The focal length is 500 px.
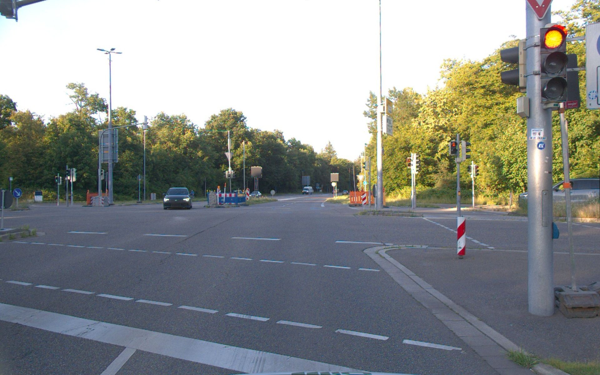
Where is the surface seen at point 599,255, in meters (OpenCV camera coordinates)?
(6.09, 1.40, 10.42)

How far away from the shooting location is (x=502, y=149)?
1711 inches

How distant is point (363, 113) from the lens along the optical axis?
261ft

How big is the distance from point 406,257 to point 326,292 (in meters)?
3.71

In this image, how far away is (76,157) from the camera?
212ft

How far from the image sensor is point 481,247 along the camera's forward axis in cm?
1177

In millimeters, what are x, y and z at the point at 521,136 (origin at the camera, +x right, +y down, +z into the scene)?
(17701, -3724, 41233)

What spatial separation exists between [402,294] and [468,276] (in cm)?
196

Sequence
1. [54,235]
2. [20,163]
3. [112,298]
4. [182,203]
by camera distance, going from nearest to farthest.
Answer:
[112,298] < [54,235] < [182,203] < [20,163]

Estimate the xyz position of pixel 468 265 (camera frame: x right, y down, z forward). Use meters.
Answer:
(3.10, 1.46, 9.56)

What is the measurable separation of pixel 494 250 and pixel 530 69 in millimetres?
6017

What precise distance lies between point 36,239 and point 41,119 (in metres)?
62.6

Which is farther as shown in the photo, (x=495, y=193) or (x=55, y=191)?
(x=55, y=191)

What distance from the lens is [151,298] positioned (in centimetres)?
683

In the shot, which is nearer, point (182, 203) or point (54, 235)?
point (54, 235)

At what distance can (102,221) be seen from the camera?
21545 millimetres

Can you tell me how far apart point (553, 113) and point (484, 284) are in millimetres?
2794

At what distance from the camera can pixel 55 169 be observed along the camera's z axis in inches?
2476

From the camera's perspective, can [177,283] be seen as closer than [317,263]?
Yes

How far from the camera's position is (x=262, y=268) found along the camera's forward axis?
906 centimetres

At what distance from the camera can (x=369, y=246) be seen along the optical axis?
40.3 feet

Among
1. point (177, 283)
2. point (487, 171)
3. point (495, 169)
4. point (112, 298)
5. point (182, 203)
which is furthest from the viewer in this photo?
point (487, 171)

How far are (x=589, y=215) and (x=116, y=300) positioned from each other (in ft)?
55.9
